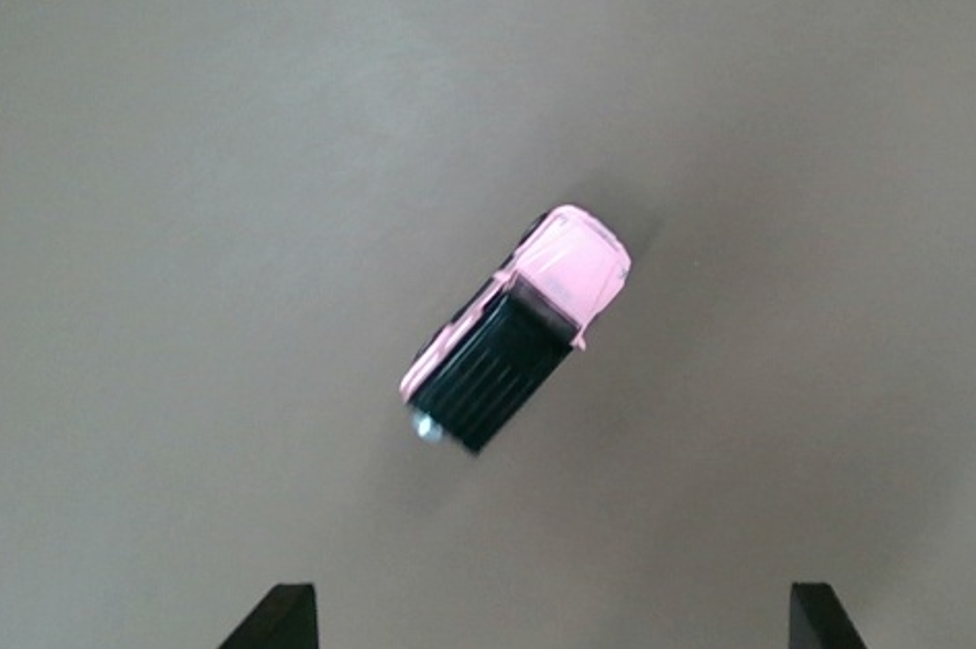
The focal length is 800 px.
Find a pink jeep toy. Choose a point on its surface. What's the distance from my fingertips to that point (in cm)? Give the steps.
Where the fingertips would meet: pixel (555, 599), depth ≈ 16.4 cm
Pink jeep toy: pixel (528, 325), depth ≈ 37.3 cm
Ahead = object depth - fingertip depth = 37.3 - 16.4 = 20.9 cm
Right of the fingertips ≈ -2.6 cm
Down from the fingertips ≈ -4.9 cm
Straight-line distance = √(ahead² + right² + down²) = √(20.9² + (-2.6)² + (-4.9)²) = 21.6 cm
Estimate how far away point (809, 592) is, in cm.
14.3
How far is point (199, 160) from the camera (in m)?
0.365
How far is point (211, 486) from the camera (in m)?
0.393
